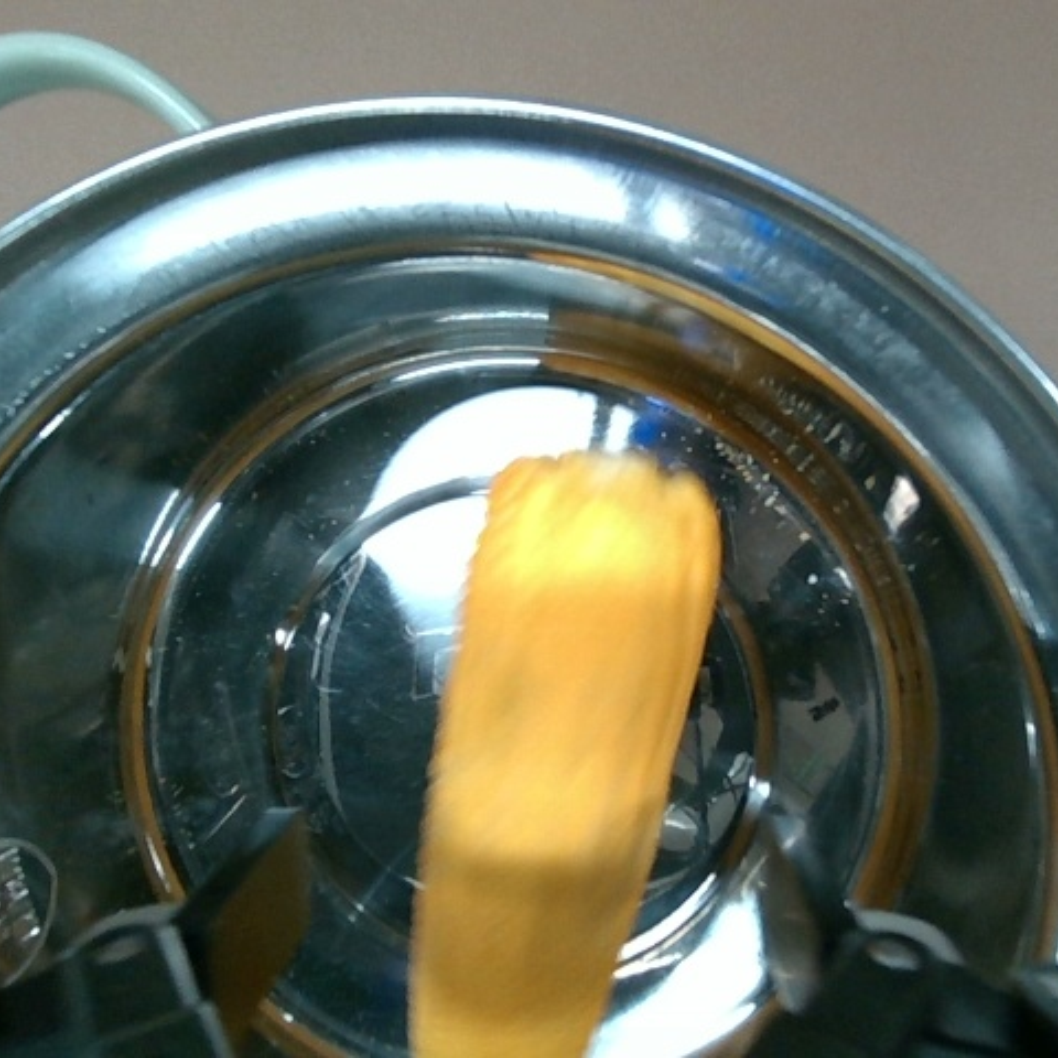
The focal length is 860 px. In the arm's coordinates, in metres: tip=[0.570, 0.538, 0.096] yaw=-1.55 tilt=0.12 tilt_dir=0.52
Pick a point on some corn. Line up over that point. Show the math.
Corn: at (560, 752)
Going straight down, the gripper lands at: (542, 842)
Error right in the picture ≈ 0.004 m
Error up in the picture ≈ 0.019 m
Picture right, in the arm's axes = (cos(yaw), sin(yaw)) = (cos(-1.55), sin(-1.55)) = (0.021, -1.000)
Picture up, in the arm's axes = (-sin(yaw), cos(yaw)) = (1.000, 0.021)
Move = error right * picture right + error up * picture up = 0.004 * (0.021, -1.000) + 0.019 * (1.000, 0.021) = (0.019, -0.004) m
New position = tip + move = (0.570, 0.538) + (0.019, -0.004) = (0.589, 0.534) m
Distance to move = sqrt(0.019^2 + (-0.004)^2) = 0.019 m
Lined up already (within 0.02 m)? 0.019 < 0.02, so yes
